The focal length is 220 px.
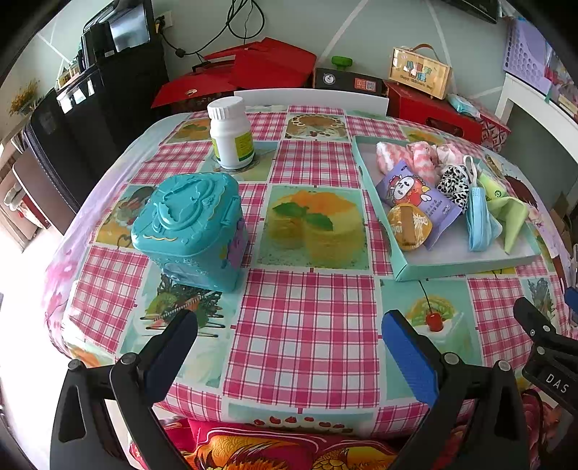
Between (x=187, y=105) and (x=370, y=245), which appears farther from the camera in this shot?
(x=187, y=105)

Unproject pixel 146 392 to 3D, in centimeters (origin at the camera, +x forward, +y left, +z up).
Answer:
(5.1, 4.7, -4.7)

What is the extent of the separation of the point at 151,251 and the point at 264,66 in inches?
21.28

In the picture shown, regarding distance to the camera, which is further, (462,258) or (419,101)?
(419,101)

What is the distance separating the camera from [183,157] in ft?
1.104

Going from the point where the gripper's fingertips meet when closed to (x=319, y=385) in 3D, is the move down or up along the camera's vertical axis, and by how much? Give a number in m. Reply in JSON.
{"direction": "down", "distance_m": 0.070}

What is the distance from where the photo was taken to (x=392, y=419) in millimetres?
124

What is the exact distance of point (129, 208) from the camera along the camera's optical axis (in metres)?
0.264

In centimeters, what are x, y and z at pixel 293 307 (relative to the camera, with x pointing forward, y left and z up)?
(19.1, -0.5, -5.1)

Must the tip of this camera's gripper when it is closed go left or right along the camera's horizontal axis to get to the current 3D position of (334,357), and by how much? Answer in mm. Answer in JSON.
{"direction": "right", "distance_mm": 38}

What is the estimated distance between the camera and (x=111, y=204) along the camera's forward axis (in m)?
0.272

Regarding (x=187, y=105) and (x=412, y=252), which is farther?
(x=187, y=105)

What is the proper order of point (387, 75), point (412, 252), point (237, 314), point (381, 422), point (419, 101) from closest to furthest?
point (381, 422), point (237, 314), point (412, 252), point (419, 101), point (387, 75)

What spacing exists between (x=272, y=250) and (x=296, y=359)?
11.2cm

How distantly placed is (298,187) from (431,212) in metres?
0.166

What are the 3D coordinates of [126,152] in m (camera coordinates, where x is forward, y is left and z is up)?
(0.378, 0.376, 0.225)

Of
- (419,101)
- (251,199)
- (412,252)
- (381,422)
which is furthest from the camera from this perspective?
(419,101)

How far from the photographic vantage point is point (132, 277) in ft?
0.684

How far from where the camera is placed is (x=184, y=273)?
167 millimetres

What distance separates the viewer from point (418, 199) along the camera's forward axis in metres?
0.217

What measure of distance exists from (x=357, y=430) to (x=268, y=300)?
140mm

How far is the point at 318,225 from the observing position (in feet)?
0.794

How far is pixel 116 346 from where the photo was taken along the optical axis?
0.531 ft

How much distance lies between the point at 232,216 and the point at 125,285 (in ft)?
0.554

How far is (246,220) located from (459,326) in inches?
10.24

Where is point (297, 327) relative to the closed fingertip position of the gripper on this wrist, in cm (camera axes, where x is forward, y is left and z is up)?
(4.9, -0.8, -3.2)

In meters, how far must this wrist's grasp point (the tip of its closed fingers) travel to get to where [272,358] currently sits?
0.063
